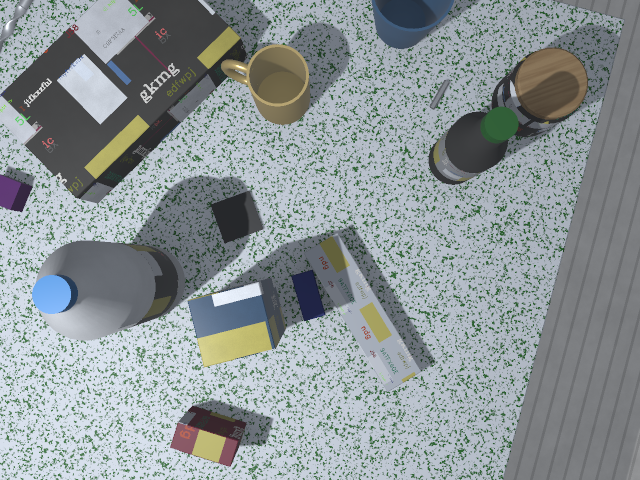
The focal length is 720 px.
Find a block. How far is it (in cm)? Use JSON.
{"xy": [308, 295], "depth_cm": 83.6}
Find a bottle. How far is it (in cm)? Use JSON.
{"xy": [106, 287], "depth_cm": 59.9}
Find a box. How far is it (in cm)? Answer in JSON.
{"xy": [237, 321], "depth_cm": 65.5}
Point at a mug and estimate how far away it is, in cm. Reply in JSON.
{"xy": [275, 82], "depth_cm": 86.4}
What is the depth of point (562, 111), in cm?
75.7
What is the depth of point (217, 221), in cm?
85.8
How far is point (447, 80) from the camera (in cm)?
86.8
